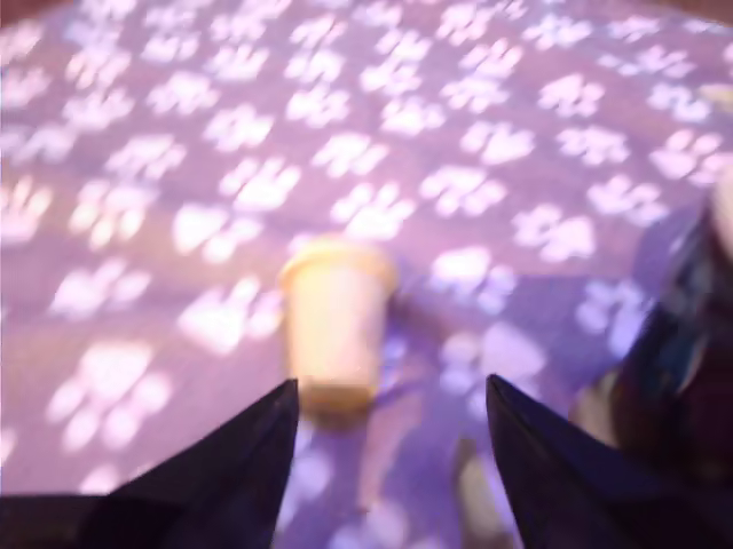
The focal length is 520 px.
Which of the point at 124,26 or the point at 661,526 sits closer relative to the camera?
the point at 661,526

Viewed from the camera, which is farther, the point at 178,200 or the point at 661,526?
the point at 178,200

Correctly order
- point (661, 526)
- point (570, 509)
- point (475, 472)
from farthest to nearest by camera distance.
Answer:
point (475, 472) > point (570, 509) > point (661, 526)

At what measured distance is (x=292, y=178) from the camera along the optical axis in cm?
22.8

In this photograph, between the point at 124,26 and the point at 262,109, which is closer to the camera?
the point at 262,109

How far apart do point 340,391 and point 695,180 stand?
192 mm

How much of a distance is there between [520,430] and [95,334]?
135mm

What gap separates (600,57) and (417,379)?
0.231m

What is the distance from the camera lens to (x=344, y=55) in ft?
0.995

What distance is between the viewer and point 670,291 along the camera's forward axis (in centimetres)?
12.7

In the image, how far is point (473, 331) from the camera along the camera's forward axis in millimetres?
170

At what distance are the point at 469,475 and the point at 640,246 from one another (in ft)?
0.392

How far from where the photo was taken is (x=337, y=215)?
0.700 feet

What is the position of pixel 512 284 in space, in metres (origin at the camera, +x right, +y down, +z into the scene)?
(0.054, 0.003, 0.190)

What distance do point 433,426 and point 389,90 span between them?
19.1 cm

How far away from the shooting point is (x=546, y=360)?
6.54 inches

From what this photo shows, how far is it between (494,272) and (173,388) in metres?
0.117

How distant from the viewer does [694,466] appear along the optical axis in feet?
0.398

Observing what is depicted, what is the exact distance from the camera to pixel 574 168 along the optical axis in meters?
0.237

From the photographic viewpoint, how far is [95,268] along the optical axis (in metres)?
0.191

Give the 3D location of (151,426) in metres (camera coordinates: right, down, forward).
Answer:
(-0.062, 0.044, 0.151)

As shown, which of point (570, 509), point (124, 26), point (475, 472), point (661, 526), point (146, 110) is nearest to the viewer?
point (661, 526)

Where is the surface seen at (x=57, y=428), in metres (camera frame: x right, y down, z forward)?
(-0.088, 0.044, 0.150)
